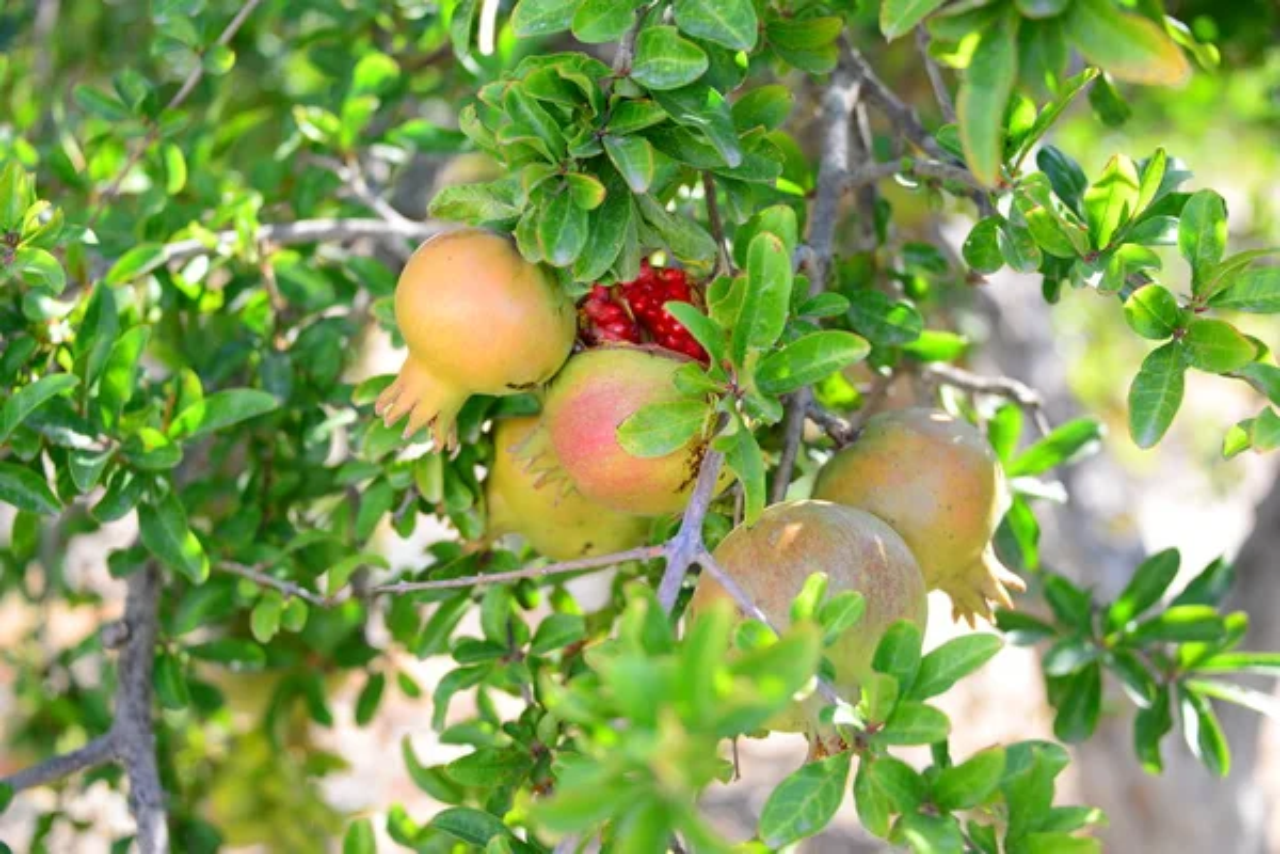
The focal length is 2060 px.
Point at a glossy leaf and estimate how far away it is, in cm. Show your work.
Pixel: (1155, 396)
Endpoints: (1140, 447), (1172, 344)
Size in the image = √((1172 - 1140)² + (447 - 344)²) = 108 px
Real size ≈ 4.1 cm
Depth = focal length × real size / size in the image = 2060 × 4.1 / 108 = 78.2 cm
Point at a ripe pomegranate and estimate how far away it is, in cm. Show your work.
Pixel: (843, 566)
Endpoints: (732, 530), (922, 628)
Size in the image = √((922 - 732)² + (628 - 530)²) = 214 px
Real size ≈ 7.9 cm
Depth = focal length × real size / size in the image = 2060 × 7.9 / 214 = 76.0 cm
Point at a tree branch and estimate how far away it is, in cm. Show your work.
Pixel: (517, 573)
Endpoints: (329, 603), (662, 551)
Size in the image = √((662 - 329)² + (603 - 551)²) = 337 px
Real size ≈ 12.5 cm
Depth = focal length × real size / size in the image = 2060 × 12.5 / 337 = 76.4 cm
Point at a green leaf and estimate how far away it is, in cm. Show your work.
Pixel: (988, 97)
Endpoints: (978, 178), (999, 16)
Size in the image = √((999 - 978)² + (178 - 16)²) = 163 px
Real size ≈ 5.1 cm
Depth = focal length × real size / size in the image = 2060 × 5.1 / 163 = 64.5 cm
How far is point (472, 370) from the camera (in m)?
0.806
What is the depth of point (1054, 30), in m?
0.658
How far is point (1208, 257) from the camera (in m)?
0.794
